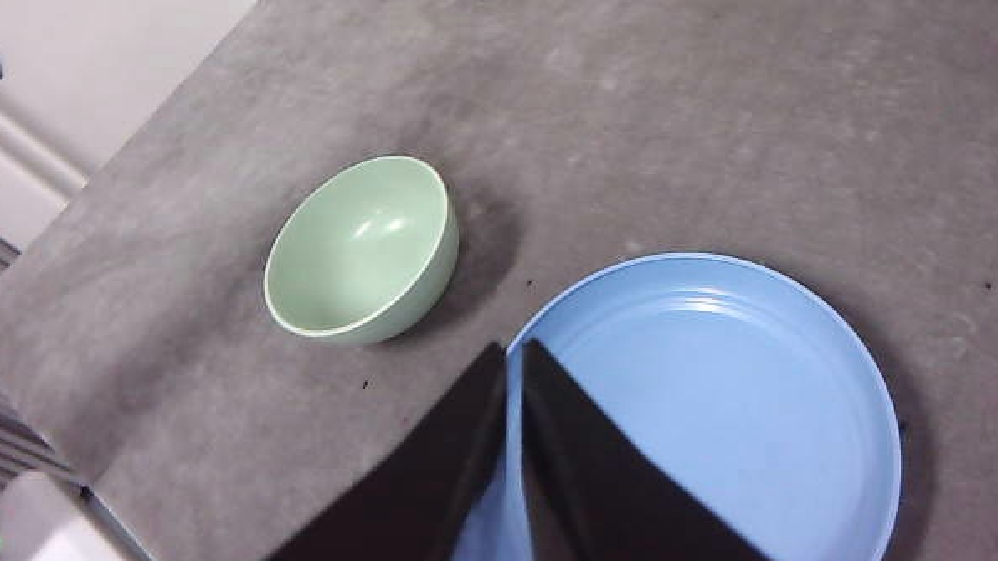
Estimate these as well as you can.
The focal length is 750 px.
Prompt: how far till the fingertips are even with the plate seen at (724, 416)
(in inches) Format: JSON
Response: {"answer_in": 7.9}

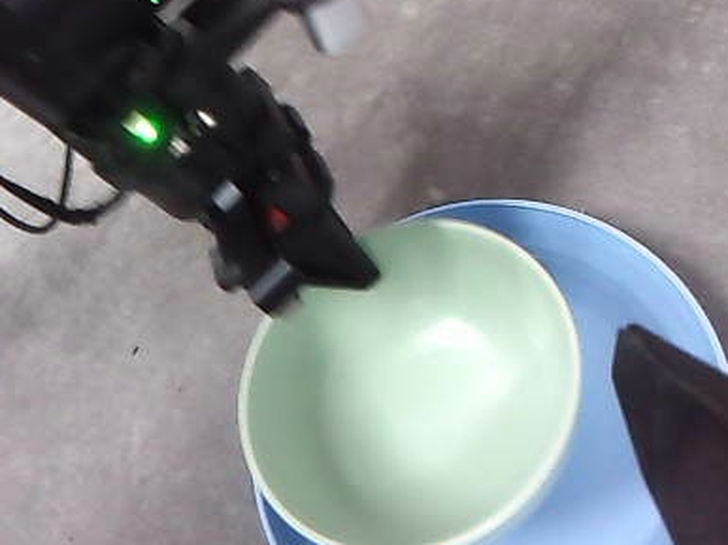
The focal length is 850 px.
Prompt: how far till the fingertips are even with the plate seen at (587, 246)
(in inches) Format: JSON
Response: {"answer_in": 9.2}

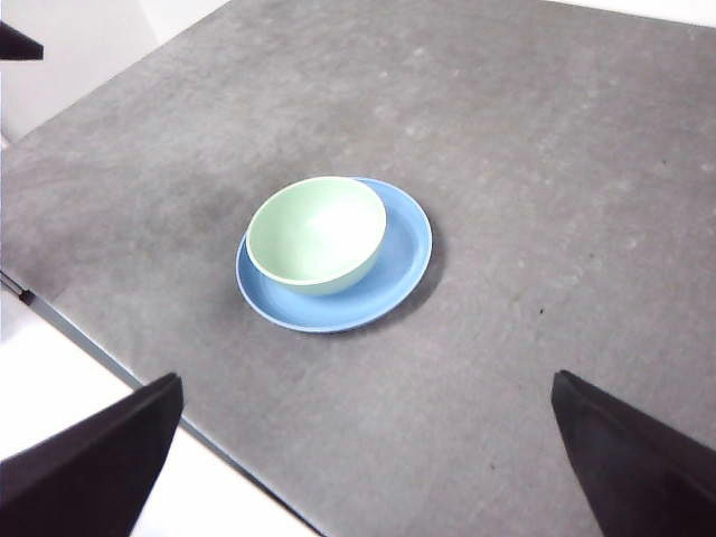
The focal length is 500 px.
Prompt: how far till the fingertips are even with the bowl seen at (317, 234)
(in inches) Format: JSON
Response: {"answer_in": 16.1}

